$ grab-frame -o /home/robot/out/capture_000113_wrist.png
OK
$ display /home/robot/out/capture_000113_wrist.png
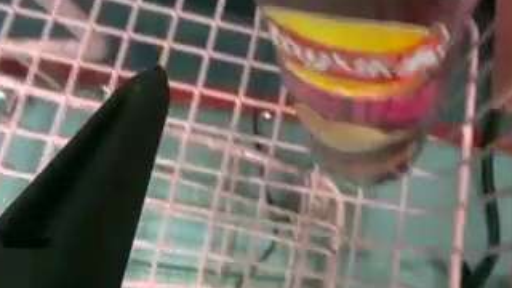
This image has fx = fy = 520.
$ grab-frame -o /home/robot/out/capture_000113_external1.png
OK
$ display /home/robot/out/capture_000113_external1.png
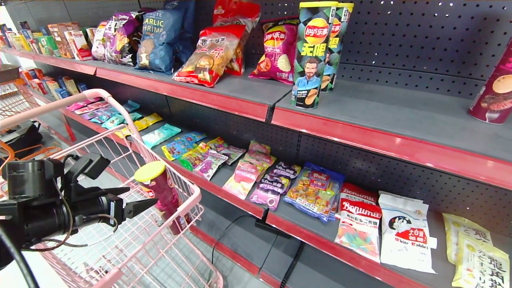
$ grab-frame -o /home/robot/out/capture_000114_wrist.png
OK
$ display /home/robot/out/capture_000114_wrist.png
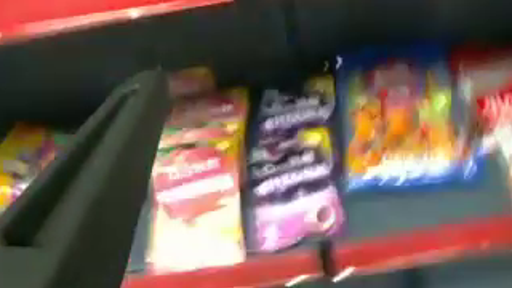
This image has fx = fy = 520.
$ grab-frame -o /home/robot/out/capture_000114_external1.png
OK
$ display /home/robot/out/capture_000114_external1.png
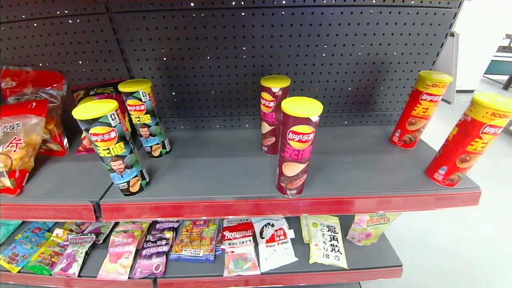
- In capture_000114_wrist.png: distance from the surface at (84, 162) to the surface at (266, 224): 538 mm.
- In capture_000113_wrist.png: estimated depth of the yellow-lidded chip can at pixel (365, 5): 106 mm.
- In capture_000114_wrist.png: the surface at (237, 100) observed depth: 760 mm.
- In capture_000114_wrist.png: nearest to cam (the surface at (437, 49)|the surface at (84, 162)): The surface at (84, 162).
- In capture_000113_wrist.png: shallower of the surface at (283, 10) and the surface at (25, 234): The surface at (25, 234).
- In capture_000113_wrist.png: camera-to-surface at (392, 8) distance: 107 mm.
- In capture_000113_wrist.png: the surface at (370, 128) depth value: 178 mm.
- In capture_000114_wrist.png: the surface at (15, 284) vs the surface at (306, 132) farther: The surface at (306, 132).
